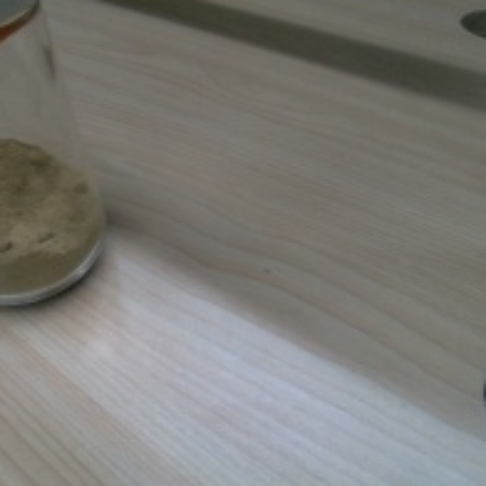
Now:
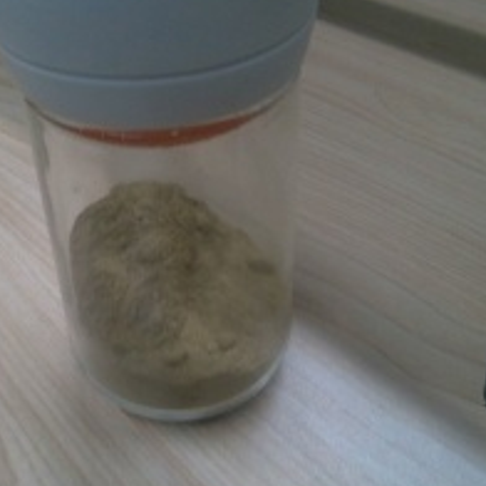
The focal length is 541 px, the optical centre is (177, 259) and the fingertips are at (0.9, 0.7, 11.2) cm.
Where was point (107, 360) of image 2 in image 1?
out of view
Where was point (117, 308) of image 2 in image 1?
out of view
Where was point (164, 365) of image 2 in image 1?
out of view
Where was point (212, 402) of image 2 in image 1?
[38, 286]
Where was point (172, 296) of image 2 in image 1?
[5, 209]
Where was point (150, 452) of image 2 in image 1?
out of view
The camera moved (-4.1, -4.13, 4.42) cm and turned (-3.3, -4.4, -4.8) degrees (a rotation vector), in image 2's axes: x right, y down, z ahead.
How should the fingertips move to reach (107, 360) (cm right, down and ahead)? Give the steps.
In image 1: out of view, so can't triangulate
Estimated depth ≈ 13.6 cm
Right of the camera = (x − centre x) × depth / focal length = (107 − 177) × 13.6 / 541 = -1.8 cm
Down from the camera = (y − centre y) × depth / focal length = (360 − 259) × 13.6 / 541 = 2.5 cm
Offset = (right, down, depth) − fingertips = (-1.8, 2.5, 13.6) − (0.9, 0.7, 11.2) = (-2.7, 1.8, 2.4) cm
If I closed now, would that point be between the fingertips? no
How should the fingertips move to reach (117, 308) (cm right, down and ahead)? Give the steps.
In image 1: out of view, so can't triangulate
Estimated depth ≈ 12.4 cm
Right of the camera = (x − centre x) × depth / focal length = (117 − 177) × 12.4 / 541 = -1.4 cm
Down from the camera = (y − centre y) × depth / focal length = (308 − 259) × 12.4 / 541 = 1.1 cm
Offset = (right, down, depth) − fingertips = (-1.4, 1.1, 12.4) − (0.9, 0.7, 11.2) = (-2.3, 0.4, 1.2) cm
If I closed now, would that point be between the fingertips? maybe
